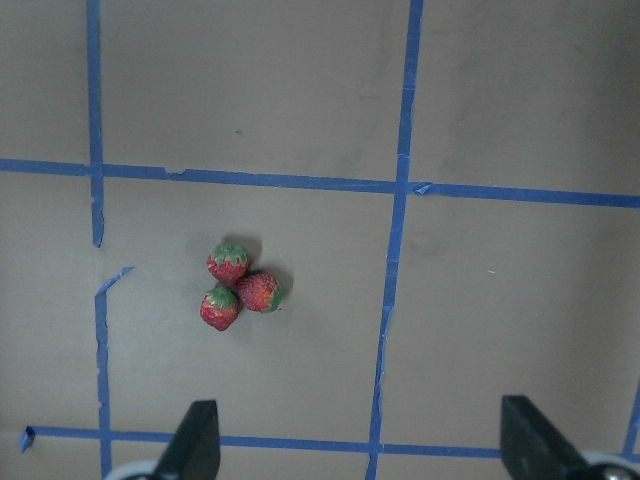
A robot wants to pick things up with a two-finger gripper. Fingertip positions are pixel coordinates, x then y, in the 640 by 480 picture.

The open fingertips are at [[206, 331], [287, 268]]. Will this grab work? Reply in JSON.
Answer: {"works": true}

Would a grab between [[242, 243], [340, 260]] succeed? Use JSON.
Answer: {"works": false, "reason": "finger_hits_object"}

